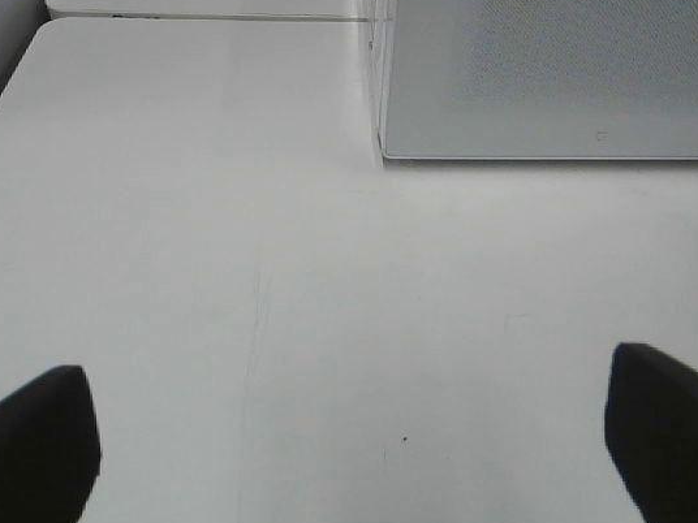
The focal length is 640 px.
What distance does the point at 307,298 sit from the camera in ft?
1.320

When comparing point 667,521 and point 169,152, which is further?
point 169,152

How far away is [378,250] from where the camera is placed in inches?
16.82

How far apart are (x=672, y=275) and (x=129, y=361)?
33.4cm

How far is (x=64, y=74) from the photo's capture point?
1.864ft

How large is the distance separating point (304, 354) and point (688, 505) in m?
0.289

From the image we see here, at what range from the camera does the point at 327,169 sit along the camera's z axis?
479mm

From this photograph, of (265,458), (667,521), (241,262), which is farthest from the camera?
(241,262)

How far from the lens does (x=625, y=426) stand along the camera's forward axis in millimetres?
116

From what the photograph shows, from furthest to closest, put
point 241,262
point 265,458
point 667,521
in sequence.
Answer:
point 241,262 → point 265,458 → point 667,521

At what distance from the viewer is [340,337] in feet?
1.259

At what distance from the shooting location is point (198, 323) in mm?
392

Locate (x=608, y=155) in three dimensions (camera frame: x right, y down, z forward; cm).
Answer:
(18.7, -7.6, 46.1)

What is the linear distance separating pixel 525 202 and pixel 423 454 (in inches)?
7.89

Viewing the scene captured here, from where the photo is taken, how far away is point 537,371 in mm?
366

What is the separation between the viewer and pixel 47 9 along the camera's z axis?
677mm

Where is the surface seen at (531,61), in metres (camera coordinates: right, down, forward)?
(0.115, -0.126, 0.402)

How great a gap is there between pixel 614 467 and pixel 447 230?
0.582 ft

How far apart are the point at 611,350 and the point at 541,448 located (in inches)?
3.01

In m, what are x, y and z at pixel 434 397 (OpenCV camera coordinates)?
(0.047, 0.075, 0.357)

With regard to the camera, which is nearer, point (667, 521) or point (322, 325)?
point (667, 521)

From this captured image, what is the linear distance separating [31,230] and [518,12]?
1.141 feet

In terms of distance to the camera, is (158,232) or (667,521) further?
(158,232)
